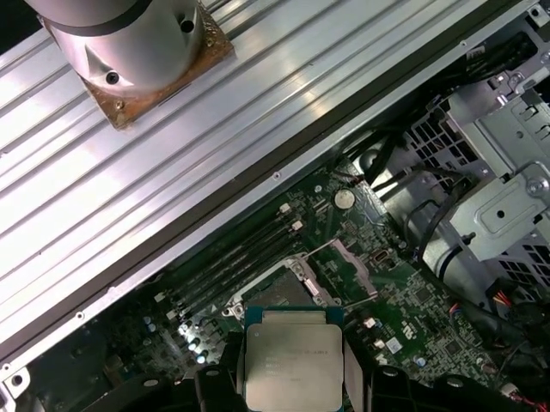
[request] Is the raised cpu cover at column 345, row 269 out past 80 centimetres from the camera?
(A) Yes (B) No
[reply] B
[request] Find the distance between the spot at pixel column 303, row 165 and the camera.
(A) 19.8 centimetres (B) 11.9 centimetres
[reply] A
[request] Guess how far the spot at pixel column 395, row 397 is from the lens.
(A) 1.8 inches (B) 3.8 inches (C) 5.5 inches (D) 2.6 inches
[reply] B
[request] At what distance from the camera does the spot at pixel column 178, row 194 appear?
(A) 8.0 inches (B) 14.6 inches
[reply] B
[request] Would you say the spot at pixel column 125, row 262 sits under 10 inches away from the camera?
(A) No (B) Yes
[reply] B
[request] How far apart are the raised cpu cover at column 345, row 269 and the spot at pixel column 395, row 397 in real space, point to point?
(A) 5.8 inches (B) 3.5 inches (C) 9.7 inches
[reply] C
